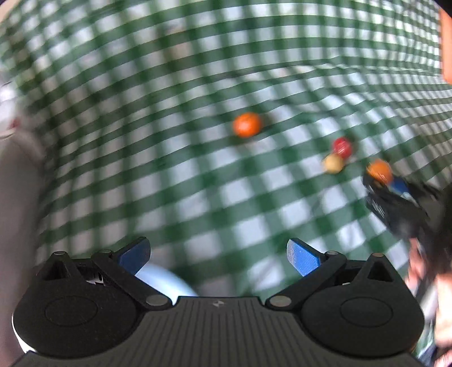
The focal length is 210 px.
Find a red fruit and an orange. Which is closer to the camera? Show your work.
Red fruit: pixel (341, 145), depth ≈ 26.3 cm
Orange: pixel (247, 125), depth ≈ 29.6 cm
Depths: 26.3 < 29.6
Closer: red fruit
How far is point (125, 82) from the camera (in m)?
0.357
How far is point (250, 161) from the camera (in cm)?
28.6
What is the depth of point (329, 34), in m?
0.345
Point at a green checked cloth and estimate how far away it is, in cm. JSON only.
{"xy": [135, 91], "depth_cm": 37.4}
